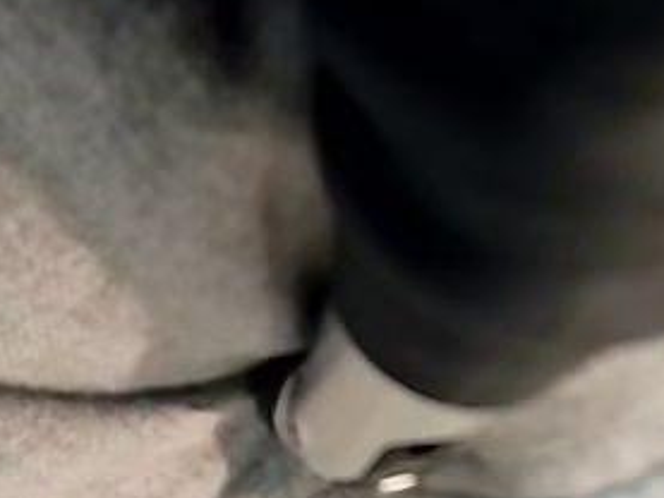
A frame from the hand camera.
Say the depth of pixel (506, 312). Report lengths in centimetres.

About 7.4 centimetres.

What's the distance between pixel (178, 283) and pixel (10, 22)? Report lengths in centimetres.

About 3.3 centimetres.

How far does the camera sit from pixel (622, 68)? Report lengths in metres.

About 0.056 metres.

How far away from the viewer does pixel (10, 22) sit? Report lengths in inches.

About 3.1 inches.

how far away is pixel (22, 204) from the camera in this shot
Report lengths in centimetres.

About 8.1 centimetres.

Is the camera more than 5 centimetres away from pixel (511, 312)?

Yes.

